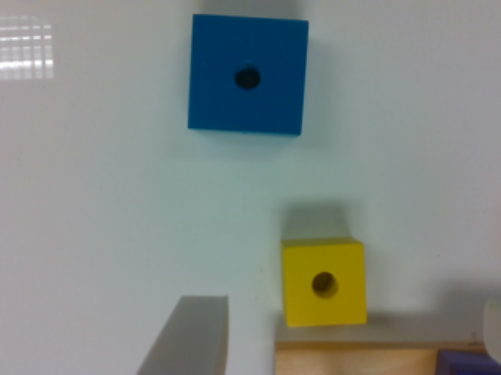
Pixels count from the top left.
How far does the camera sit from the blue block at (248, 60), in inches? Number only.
11.1
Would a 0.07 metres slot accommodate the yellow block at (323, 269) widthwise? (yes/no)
Yes.
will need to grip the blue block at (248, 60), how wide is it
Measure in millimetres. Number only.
66
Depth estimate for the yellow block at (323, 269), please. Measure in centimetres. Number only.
28.7
